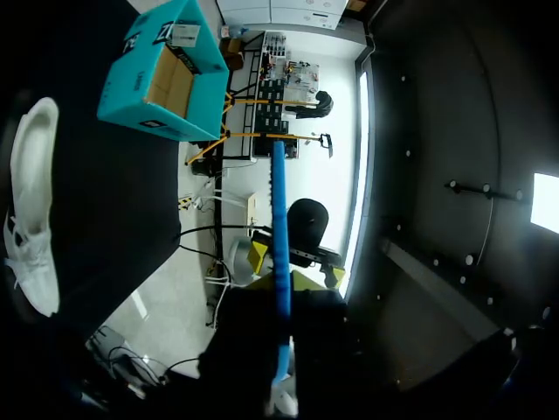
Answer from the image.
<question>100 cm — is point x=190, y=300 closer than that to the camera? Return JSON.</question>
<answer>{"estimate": false}</answer>
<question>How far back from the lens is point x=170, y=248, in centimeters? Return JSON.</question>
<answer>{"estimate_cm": 55.0}</answer>
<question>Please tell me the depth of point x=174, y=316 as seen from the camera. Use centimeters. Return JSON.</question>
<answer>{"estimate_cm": 154.6}</answer>
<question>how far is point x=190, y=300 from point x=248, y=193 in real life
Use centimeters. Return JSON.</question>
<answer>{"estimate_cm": 193.5}</answer>
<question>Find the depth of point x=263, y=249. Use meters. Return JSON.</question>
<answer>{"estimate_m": 0.208}</answer>
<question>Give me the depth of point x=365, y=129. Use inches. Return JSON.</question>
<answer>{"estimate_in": 107.0}</answer>
